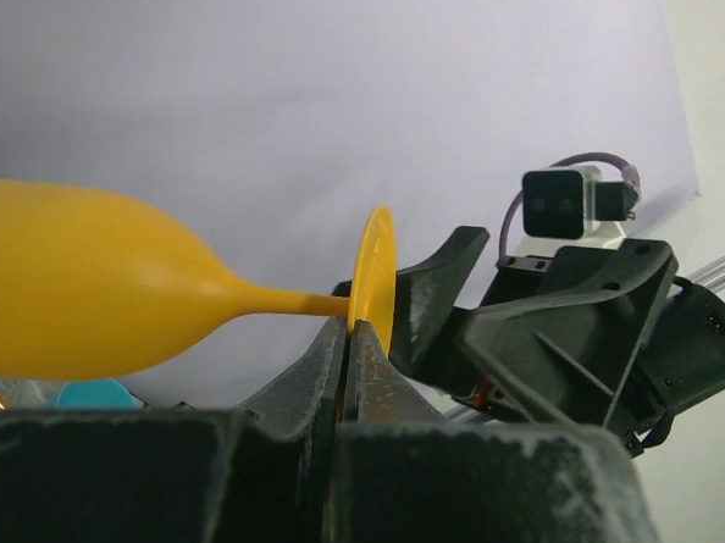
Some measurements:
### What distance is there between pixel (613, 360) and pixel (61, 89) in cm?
56.2 centimetres

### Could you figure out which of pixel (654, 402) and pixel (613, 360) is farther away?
pixel (654, 402)

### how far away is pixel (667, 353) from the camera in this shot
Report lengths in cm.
26.4 centimetres

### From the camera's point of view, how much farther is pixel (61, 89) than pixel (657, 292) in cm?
29.4 centimetres

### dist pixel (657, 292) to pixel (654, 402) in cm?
10.5 centimetres

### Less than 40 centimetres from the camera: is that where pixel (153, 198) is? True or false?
false

